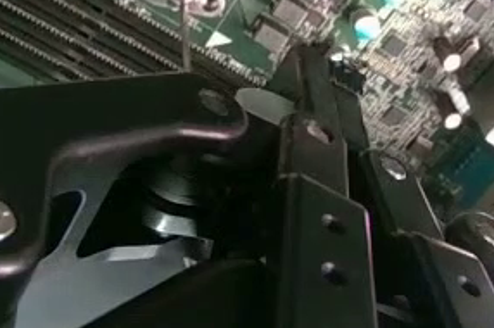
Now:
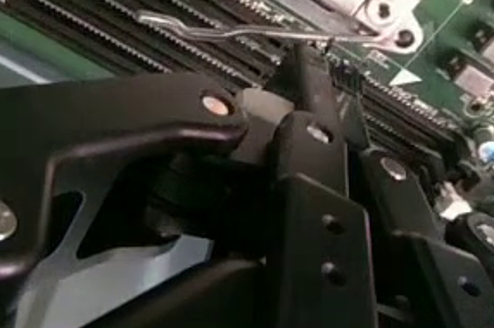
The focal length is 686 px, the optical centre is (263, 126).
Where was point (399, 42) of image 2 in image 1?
[207, 6]
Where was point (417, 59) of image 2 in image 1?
[225, 22]
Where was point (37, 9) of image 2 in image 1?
out of view
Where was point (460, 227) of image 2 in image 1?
on the gripper
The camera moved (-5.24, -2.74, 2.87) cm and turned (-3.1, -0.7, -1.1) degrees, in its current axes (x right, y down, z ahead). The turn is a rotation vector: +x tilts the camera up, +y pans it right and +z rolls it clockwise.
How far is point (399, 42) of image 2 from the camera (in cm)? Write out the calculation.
Same point in image 1: (207, 6)
Lens distortion: small
Corrected for the turn = (207, 6) rotated by (3.1, 0.7, 1.1) degrees = (218, -34)
Disparity in x = 218 - 399 = -181 px
Pixels from centre = 218 - 263 = -45 px
Depth = (focal length * move right - pixels from centre * move ahead) / disparity = (686 * (-5.24) - (-45) * 2.87) / (-181) = (-3594.64 - (-129.15)) / (-181) = -3465.49 / (-181) = 19.1 cm
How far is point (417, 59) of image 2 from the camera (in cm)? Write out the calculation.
Same point in image 1: (225, 22)
Lens distortion: small
Corrected for the turn = (225, 22) rotated by (3.1, 0.7, 1.1) degrees = (235, -17)
Disparity in x = 235 - 417 = -182 px
Pixels from centre = 235 - 263 = -28 px
Depth = (focal length * move right - pixels from centre * move ahead) / disparity = (686 * (-5.24) - (-28) * 2.87) / (-182) = (-3594.64 - (-80.36)) / (-182) = -3514.28 / (-182) = 19.3 cm
